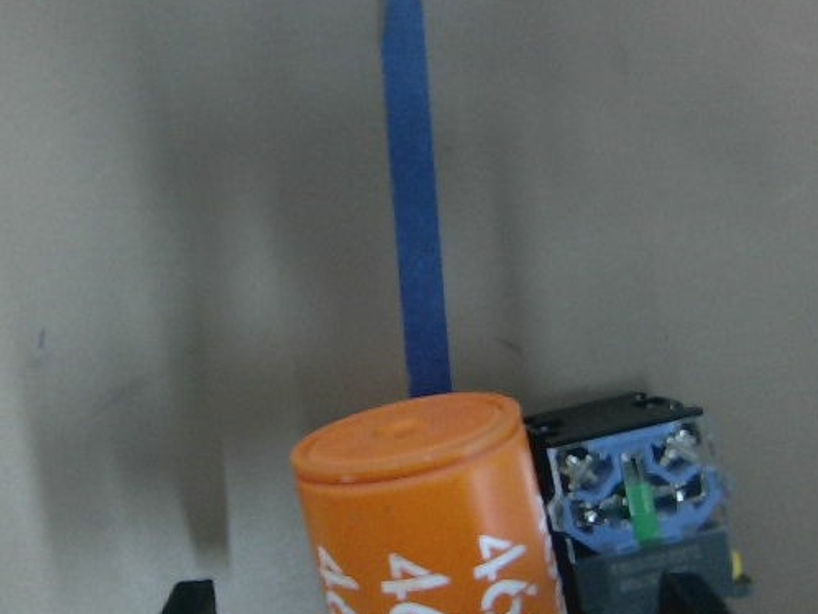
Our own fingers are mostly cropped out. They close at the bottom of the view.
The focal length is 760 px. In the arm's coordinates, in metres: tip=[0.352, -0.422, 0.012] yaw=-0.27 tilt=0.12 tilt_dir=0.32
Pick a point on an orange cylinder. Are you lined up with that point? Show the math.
Orange cylinder: pixel (418, 490)
Going straight down, the gripper lands at: (431, 597)
Offset right in the picture ≈ -0.008 m
Offset up in the picture ≈ 0.031 m
Picture right, in the arm's axes = (cos(yaw), sin(yaw)) = (cos(-0.27), sin(-0.27)) = (0.964, -0.267)
Picture up, in the arm's axes = (-sin(yaw), cos(yaw)) = (0.267, 0.964)
Move = offset right × picture right + offset up × picture up = -0.008 × (0.964, -0.267) + 0.031 × (0.267, 0.964) = (0.001, 0.032) m
Goal = tip + move = (0.352, -0.422) + (0.001, 0.032) = (0.353, -0.390) m
Length of the move = √(0.001² + 0.032²) = 0.032 m
Lined up (within 0.02 m)? 0.032 ≥ 0.02, so no
